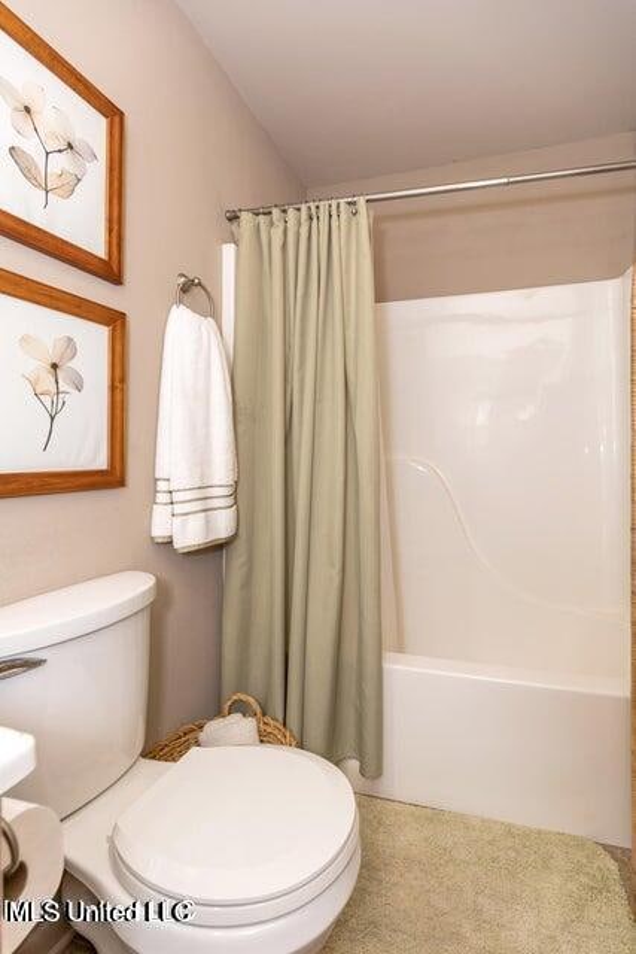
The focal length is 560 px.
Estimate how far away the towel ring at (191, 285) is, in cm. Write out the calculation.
Edge pixels: (179, 273), (212, 315)
Real size ≈ 16.1 cm
Size in the image = √((212 − 179)² + (315 − 273)²) = 53 px
Depth = focal length × real size / size in the image = 560 × 16.1 / 53 = 170.1 cm
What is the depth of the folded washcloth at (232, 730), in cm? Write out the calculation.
Edge pixels: (198, 736), (259, 733)
Real size ≈ 16.7 cm
Size in the image = √((259 − 198)² + (736 − 733)²) = 61 px
Depth = focal length × real size / size in the image = 560 × 16.7 / 61 = 153.3 cm
